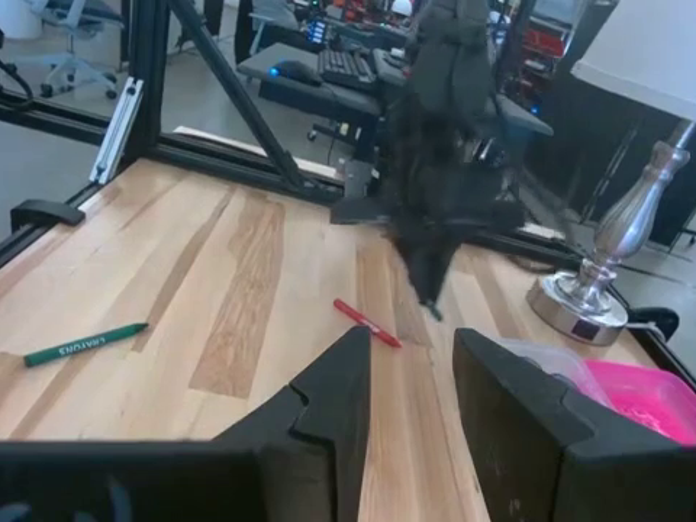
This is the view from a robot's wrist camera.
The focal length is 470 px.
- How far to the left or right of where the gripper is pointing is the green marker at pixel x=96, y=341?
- 22.2 cm to the left
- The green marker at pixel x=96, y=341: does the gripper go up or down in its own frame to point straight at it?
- down
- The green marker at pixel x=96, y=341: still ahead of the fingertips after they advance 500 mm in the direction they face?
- no
